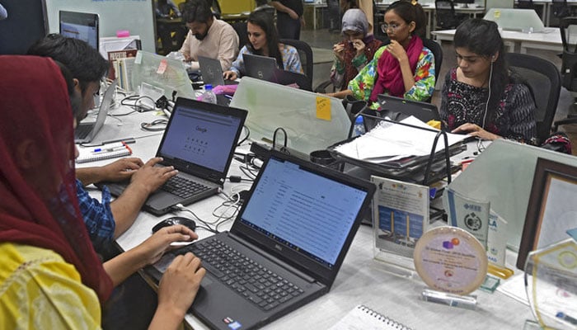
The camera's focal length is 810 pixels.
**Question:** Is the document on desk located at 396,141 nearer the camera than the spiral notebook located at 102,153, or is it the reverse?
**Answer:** the document on desk

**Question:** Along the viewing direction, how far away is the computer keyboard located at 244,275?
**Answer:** approx. 1.87 m

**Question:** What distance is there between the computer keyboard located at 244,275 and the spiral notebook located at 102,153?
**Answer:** approx. 0.99 m

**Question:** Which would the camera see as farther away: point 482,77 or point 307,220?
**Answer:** point 482,77

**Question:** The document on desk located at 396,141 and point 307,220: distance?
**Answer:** approx. 0.36 m

